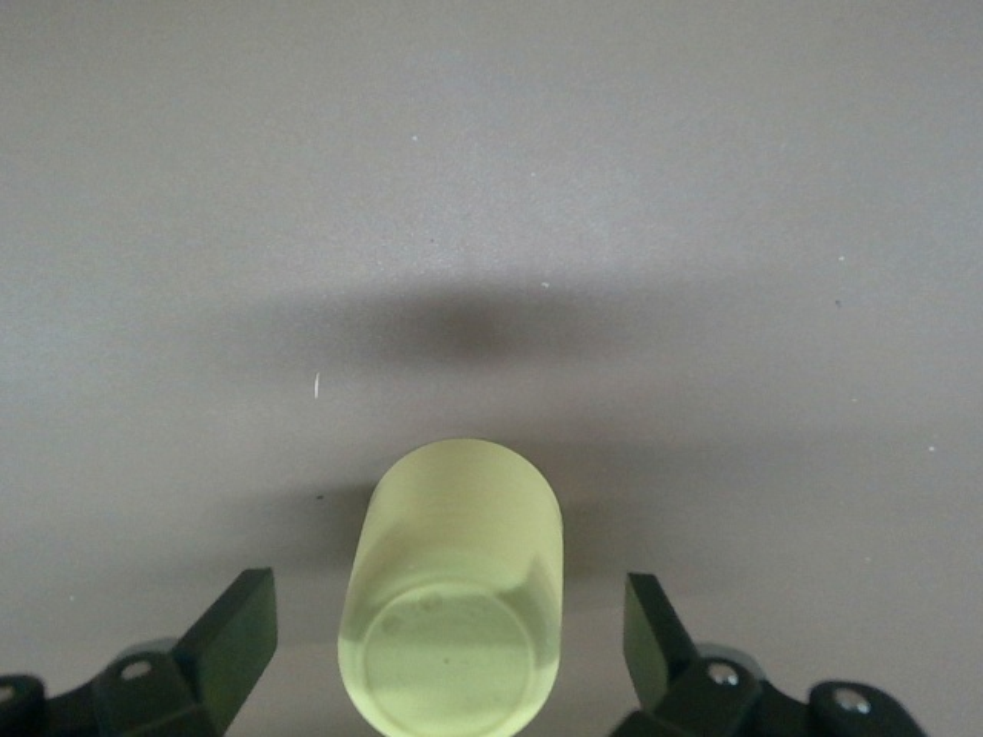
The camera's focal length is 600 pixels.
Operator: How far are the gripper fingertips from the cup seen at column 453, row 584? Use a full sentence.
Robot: The Euclidean distance from the gripper fingertips to the cup seen at column 453, row 584 is 2.1 centimeters.
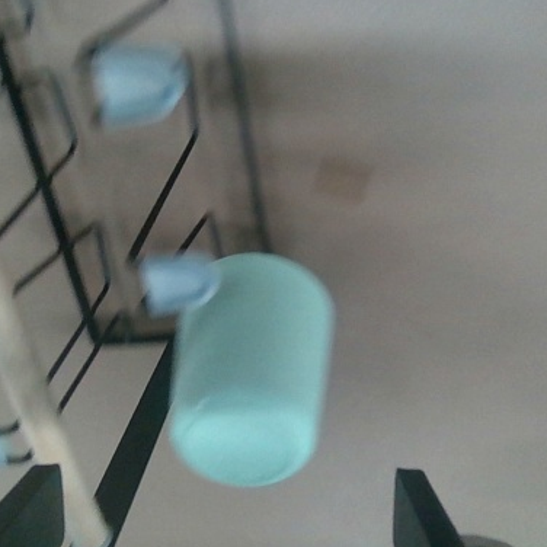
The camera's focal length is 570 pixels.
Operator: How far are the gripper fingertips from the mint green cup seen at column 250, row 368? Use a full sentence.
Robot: The Euclidean distance from the gripper fingertips to the mint green cup seen at column 250, row 368 is 6.5 centimeters.
